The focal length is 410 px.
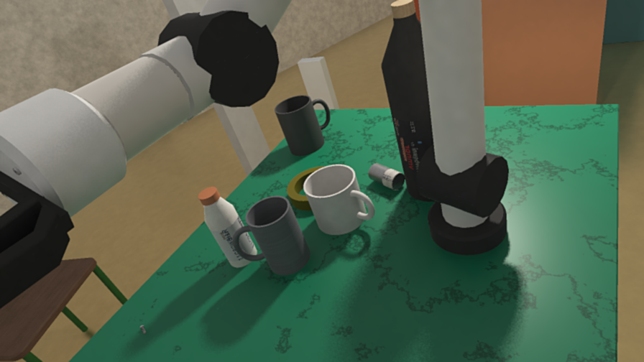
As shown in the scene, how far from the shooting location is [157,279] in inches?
28.27

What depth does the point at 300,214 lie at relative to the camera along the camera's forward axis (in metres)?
0.75

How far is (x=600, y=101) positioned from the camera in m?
2.29

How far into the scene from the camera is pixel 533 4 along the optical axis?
200.0cm

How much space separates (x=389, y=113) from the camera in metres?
0.96

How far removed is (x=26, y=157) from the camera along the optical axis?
0.23m

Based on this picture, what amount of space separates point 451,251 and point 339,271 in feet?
0.54

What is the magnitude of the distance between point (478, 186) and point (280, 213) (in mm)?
304

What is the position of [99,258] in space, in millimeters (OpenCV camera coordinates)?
(-1354, 475, 2468)

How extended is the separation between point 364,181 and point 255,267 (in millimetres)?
261

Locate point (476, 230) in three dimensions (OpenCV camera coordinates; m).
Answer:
(0.209, 0.068, 0.551)

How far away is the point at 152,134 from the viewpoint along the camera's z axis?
30.5 cm

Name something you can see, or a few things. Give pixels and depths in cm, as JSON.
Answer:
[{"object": "battery", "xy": [387, 176], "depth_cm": 71.7}, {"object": "bottle", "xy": [225, 226], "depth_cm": 63.2}, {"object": "mug", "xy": [339, 205], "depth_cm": 64.0}]

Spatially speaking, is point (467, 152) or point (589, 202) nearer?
point (467, 152)

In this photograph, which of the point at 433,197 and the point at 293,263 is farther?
the point at 293,263

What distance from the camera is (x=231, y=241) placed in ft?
2.13

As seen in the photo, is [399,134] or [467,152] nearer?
[467,152]

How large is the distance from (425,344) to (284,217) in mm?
249
